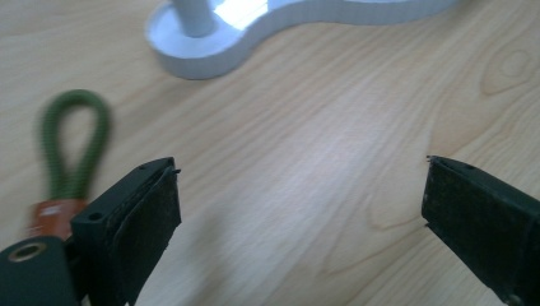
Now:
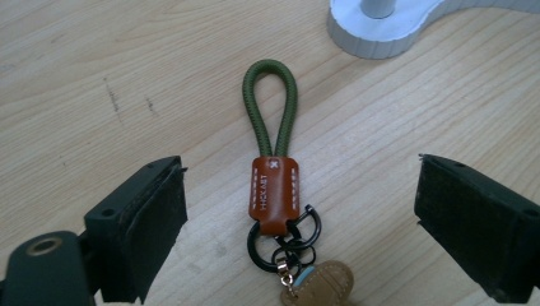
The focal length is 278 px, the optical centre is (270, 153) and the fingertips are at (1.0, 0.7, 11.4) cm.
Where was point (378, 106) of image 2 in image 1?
[202, 128]
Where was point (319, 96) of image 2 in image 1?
[138, 124]
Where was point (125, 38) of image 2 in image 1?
out of view
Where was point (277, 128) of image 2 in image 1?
[77, 165]
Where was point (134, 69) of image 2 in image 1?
out of view
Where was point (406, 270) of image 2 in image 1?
out of view
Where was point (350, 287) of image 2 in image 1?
out of view
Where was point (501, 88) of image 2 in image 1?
[331, 95]
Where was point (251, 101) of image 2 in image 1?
[47, 138]
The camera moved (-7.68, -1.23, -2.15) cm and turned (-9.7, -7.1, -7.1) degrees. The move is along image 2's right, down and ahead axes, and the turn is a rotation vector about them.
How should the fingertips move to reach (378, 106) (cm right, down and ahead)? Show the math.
Same point in image 1: (202, 128)
Lens distortion: small
With the camera's turn undone = (202, 128) rotated by (9.7, 7.1, 7.1) degrees = (243, 74)
Disparity in x = 243 − 378 = -135 px
Pixels from centre = 243 − 270 = -27 px
Depth = (focal length × move right − pixels from centre × move ahead) ÷ disparity = (278 × (-7.68) − (-27) × (-2.15)) ÷ (-135) = (-2135.04 − 58.05) ÷ (-135) = -2193.09 ÷ (-135) = 16.2 cm
Right of the camera = (x − centre x) × depth ÷ focal length = (378 − 270) × 16.2 ÷ 278 = 6.3 cm
Down from the camera = (y − centre y) × depth ÷ focal length = (106 − 153) × 16.2 ÷ 278 = -2.7 cm
Offset = (right, down, depth) − fingertips = (6.3, -2.7, 16.2) − (1.0, 0.7, 11.4) = (5.3, -3.4, 4.8) cm
Between the fingers? no
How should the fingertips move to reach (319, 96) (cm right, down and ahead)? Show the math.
Same point in image 1: (138, 124)
Lens distortion: small
With the camera's turn undone = (138, 124) rotated by (9.7, 7.1, 7.1) degrees = (181, 64)
Disparity in x = 181 − 319 = -138 px
Pixels from centre = 181 − 270 = -89 px
Depth = (focal length × move right − pixels from centre × move ahead) ÷ disparity = (278 × (-7.68) − (-89) × (-2.15)) ÷ (-138) = (-2135.04 − 191.35) ÷ (-138) = -2326.39 ÷ (-138) = 16.9 cm
Right of the camera = (x − centre x) × depth ÷ focal length = (319 − 270) × 16.9 ÷ 278 = 3.0 cm
Down from the camera = (y − centre y) × depth ÷ focal length = (96 − 153) × 16.9 ÷ 278 = -3.5 cm
Offset = (right, down, depth) − fingertips = (3.0, -3.5, 16.9) − (1.0, 0.7, 11.4) = (2.0, -4.2, 5.5) cm
Between the fingers? no
